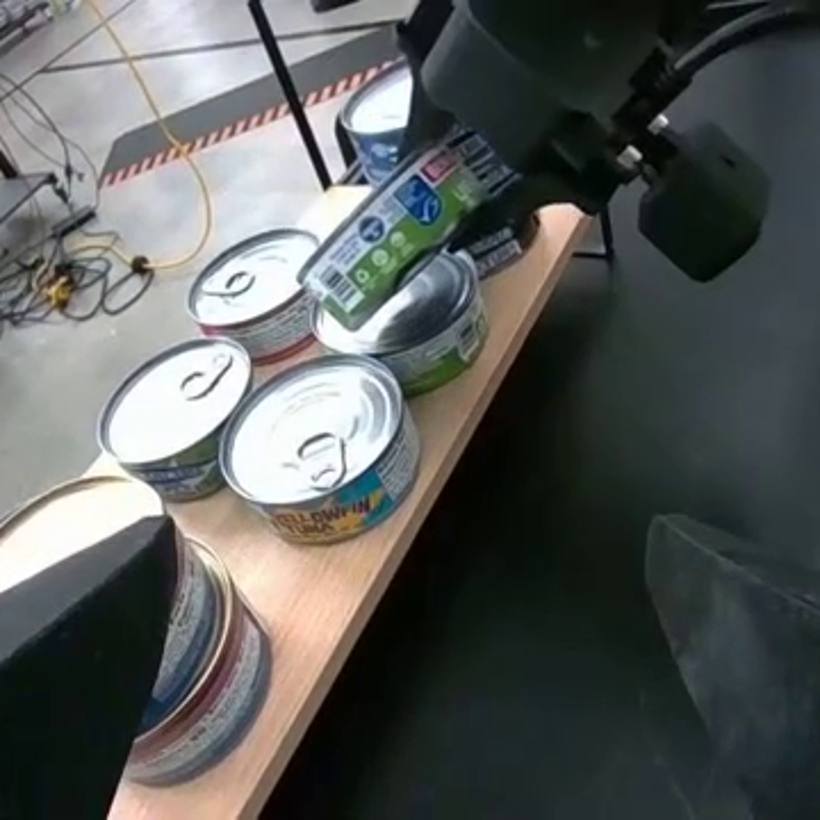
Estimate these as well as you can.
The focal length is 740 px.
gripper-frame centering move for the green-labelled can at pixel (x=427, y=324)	25 millimetres right; 21 millimetres down
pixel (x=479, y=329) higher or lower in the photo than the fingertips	higher
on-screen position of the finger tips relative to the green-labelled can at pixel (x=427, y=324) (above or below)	below
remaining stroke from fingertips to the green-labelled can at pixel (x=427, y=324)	239 millimetres
